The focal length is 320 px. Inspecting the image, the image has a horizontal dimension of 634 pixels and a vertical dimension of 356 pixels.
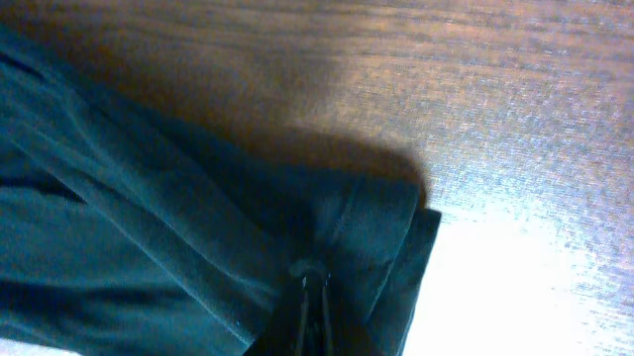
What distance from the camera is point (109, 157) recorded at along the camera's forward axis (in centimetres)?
14.6

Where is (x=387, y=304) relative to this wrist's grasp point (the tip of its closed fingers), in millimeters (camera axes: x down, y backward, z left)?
(23, -51, -34)

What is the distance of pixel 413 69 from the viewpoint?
0.390 feet

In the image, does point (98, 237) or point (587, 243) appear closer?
point (587, 243)

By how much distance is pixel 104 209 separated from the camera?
6.12 inches

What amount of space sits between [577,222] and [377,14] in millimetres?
110

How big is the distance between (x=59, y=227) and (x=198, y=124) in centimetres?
10.7

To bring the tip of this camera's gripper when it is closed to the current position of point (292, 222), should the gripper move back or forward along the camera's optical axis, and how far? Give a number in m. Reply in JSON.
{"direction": "forward", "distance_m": 0.048}

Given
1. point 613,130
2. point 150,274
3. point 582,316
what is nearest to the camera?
point 613,130

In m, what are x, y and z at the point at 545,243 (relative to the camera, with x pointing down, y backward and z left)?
(0.027, -0.128, -0.093)

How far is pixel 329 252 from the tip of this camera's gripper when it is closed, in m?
0.05

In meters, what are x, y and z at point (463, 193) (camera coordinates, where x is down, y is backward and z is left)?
(0.007, -0.129, -0.060)

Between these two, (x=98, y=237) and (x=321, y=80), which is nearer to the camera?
(x=321, y=80)

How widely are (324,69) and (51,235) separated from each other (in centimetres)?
17.8

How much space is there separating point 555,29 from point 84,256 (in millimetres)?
240

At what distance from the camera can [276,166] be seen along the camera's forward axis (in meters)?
0.14

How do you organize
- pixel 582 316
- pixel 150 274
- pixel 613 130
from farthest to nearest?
pixel 150 274
pixel 582 316
pixel 613 130

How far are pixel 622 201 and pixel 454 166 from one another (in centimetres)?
6.1

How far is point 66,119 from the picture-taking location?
0.15 meters

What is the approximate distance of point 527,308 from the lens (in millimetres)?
138

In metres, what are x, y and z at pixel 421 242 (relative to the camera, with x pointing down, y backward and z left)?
(0.028, -0.135, -0.045)

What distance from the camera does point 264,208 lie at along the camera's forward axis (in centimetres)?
14.3

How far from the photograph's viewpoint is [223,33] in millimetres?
129

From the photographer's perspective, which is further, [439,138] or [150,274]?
[150,274]

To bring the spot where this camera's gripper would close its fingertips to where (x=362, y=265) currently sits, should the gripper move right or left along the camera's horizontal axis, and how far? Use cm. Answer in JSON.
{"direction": "right", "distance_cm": 2.1}

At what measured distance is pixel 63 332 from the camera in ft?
0.63

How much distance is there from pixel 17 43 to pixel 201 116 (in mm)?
90
